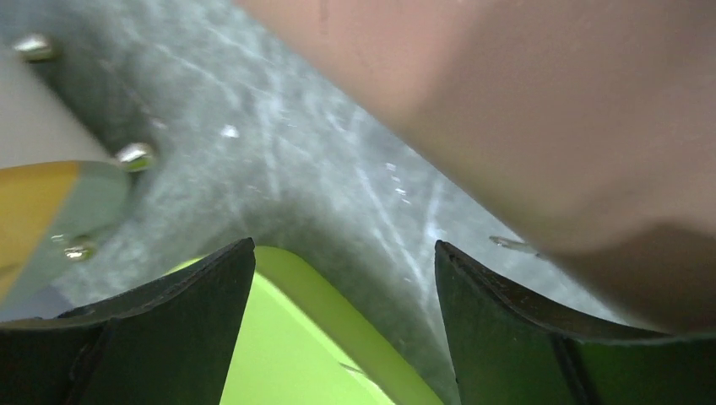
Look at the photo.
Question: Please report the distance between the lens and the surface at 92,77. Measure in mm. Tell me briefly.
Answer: The depth of the surface at 92,77 is 318 mm.

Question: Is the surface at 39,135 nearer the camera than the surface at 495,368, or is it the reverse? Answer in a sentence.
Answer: Checking the surface at 39,135 against the surface at 495,368, the one with less depth is the surface at 495,368.

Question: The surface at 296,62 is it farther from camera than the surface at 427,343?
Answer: No.

